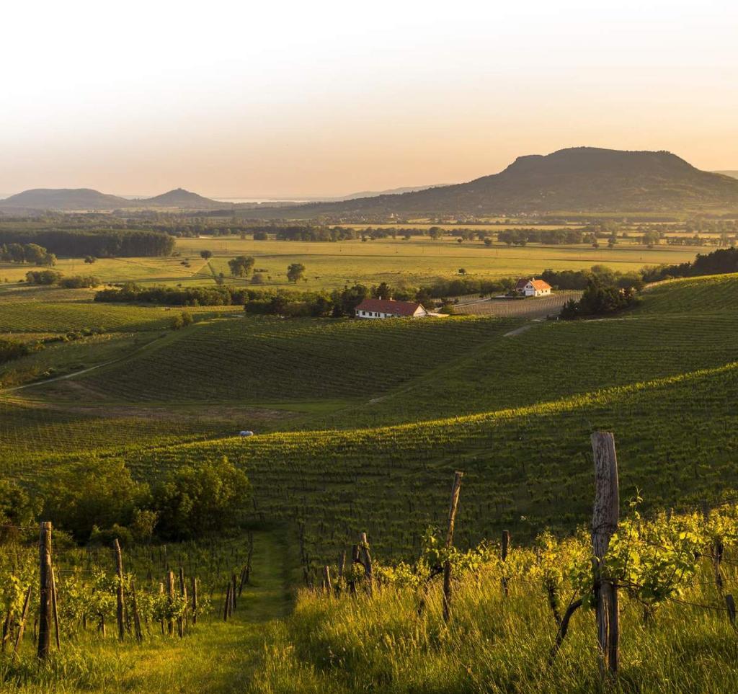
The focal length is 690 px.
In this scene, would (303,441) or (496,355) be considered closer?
(303,441)

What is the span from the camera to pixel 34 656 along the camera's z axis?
11328 mm

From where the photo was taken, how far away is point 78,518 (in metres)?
32.4

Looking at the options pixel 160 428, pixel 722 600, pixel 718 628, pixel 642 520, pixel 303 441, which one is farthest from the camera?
pixel 160 428

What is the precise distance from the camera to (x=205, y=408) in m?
67.2

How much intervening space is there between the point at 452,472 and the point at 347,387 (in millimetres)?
39305

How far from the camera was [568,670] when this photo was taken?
7031 mm

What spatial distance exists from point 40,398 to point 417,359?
41.6 metres

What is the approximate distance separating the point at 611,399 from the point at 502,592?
35556 millimetres

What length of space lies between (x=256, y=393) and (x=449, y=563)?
6345 cm

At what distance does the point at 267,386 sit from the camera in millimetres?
75312

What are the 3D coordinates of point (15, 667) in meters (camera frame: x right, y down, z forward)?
(-5.27, 4.78, 10.25)

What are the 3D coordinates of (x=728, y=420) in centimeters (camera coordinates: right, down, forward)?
(1723, 353, 3300)

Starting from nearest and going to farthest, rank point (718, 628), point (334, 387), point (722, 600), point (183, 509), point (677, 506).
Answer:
1. point (718, 628)
2. point (722, 600)
3. point (677, 506)
4. point (183, 509)
5. point (334, 387)

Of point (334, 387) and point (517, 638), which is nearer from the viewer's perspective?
point (517, 638)

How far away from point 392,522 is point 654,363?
39.7m

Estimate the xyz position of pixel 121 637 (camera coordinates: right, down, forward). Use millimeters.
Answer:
(-5408, 6345, 15031)

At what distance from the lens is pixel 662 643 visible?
727cm

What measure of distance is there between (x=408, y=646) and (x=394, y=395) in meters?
57.7

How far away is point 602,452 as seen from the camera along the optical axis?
7.03 metres

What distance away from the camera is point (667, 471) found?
2697 cm

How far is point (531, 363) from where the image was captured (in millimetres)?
69375

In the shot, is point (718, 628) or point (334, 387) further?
point (334, 387)
